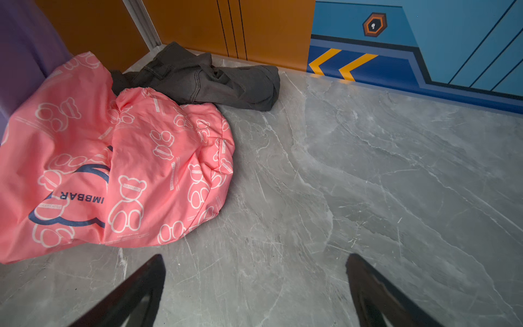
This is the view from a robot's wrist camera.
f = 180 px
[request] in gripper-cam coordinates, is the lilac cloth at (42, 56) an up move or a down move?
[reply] up
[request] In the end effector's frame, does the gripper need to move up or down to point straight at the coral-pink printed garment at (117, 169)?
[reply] down
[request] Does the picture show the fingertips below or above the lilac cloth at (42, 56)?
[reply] below
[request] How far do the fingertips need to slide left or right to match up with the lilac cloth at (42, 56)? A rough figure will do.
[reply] 31 cm left
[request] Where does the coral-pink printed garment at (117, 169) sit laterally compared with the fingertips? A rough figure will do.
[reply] 18 cm left
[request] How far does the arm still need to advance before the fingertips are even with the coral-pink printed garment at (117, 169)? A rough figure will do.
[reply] approx. 15 cm
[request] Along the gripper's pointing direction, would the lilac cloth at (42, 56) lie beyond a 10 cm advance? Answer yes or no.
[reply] yes
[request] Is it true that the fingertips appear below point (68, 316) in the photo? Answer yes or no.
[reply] no
